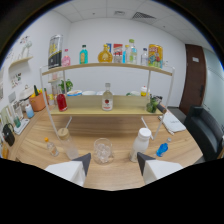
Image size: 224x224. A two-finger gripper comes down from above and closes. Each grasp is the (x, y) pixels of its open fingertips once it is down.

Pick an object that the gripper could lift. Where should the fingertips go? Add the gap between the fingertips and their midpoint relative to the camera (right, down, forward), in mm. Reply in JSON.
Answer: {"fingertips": [[44, 146], [53, 142]], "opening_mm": 50, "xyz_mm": [-251, 128, 262]}

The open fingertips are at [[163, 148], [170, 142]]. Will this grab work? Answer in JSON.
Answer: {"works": true}

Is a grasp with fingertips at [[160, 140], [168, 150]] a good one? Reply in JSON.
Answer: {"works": false, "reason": "blocked"}

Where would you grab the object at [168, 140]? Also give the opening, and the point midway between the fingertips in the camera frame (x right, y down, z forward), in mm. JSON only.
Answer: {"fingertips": [[163, 141], [169, 145]], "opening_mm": 37, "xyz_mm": [223, 127, 290]}

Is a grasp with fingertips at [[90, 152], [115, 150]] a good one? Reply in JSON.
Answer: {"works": true}

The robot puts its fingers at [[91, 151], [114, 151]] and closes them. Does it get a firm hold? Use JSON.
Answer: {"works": true}

